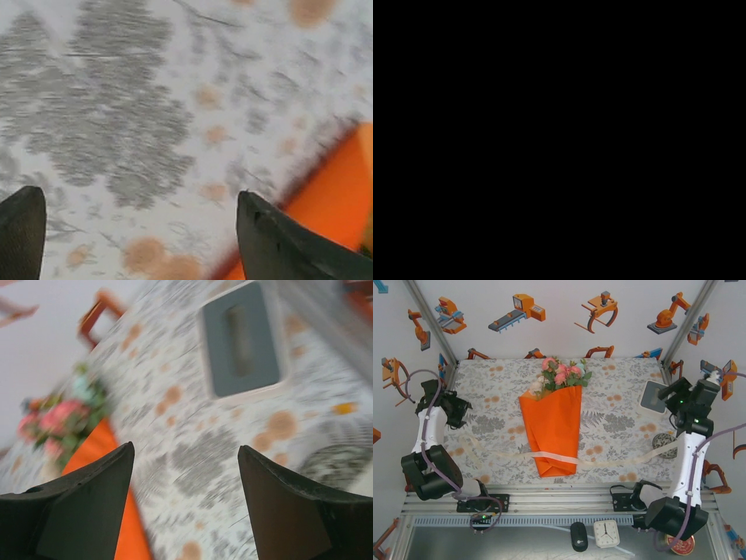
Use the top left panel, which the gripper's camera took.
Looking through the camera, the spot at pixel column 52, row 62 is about 240 mm away.
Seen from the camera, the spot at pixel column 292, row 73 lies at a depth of 331 mm.
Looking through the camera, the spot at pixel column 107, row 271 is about 328 mm away.
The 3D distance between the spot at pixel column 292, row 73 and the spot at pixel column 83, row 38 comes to 151 mm.
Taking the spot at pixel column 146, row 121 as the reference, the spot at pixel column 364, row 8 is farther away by 49 mm.
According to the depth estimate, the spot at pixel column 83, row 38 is 243 mm from the camera.
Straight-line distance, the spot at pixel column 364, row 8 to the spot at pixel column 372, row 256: 263 mm.
